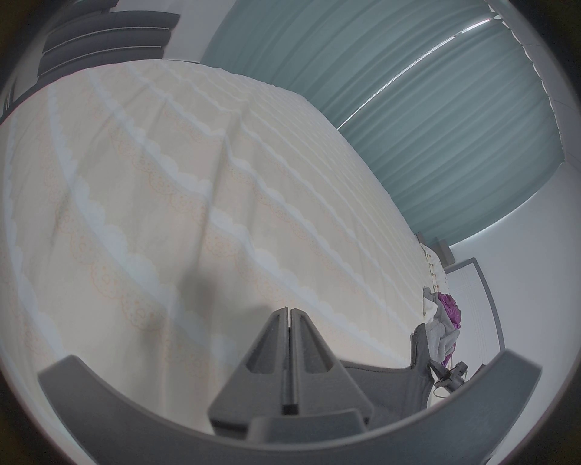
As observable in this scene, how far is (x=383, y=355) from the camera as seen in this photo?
186 mm

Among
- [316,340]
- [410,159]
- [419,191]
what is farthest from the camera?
[419,191]

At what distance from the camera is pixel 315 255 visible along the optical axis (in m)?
0.184

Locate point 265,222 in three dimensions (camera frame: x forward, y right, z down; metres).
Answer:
(0.158, -0.025, -0.010)

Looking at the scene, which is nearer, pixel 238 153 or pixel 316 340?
pixel 316 340

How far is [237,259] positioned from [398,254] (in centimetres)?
51.0

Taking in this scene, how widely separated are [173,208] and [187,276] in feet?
0.178

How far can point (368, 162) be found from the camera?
119.1cm

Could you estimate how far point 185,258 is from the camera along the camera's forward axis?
95mm

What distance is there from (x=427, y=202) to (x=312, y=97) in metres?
1.402

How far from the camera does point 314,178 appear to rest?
10.97 inches

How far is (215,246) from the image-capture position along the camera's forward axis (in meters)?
0.113

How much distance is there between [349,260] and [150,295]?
0.784ft

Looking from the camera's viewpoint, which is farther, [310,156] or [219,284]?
[310,156]

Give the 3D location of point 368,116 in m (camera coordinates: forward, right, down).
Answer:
(0.976, 0.613, -0.910)

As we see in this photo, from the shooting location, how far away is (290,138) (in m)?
0.305

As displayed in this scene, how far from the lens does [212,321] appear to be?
8.8 centimetres

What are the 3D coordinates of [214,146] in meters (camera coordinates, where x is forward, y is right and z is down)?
(0.158, -0.089, -0.101)

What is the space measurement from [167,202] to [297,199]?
15.5 centimetres

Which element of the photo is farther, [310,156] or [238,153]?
[310,156]

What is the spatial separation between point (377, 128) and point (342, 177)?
1.068 m

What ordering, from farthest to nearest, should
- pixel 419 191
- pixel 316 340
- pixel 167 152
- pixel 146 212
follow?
1. pixel 419 191
2. pixel 167 152
3. pixel 146 212
4. pixel 316 340

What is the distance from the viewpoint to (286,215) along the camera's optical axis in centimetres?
18.3
